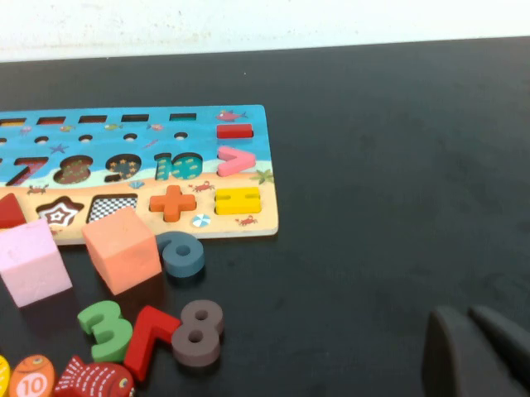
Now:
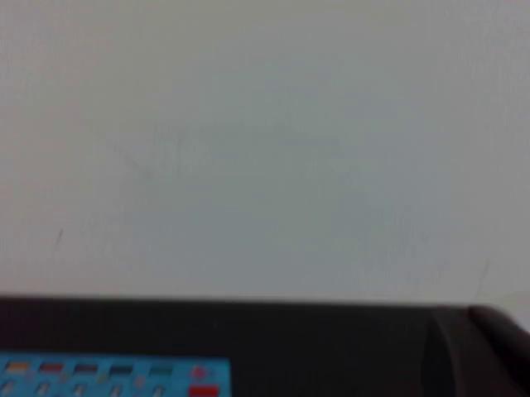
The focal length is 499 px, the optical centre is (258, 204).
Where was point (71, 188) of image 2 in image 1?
out of view
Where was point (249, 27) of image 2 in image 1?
out of view
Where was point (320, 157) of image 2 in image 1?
out of view
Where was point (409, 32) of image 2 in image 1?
out of view
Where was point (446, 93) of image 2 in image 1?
out of view
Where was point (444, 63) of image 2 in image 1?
out of view
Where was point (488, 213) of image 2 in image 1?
out of view
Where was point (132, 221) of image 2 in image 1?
out of view
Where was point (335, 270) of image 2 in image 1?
out of view
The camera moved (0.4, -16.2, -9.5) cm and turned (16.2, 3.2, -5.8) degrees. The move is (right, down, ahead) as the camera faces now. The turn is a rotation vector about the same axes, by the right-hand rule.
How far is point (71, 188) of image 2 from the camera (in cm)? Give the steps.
In image 1: out of view, so can't triangulate
Estimated depth ≈ 59.8 cm
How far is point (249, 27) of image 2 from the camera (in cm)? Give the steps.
In image 1: out of view, so can't triangulate
Estimated depth ≈ 53.8 cm
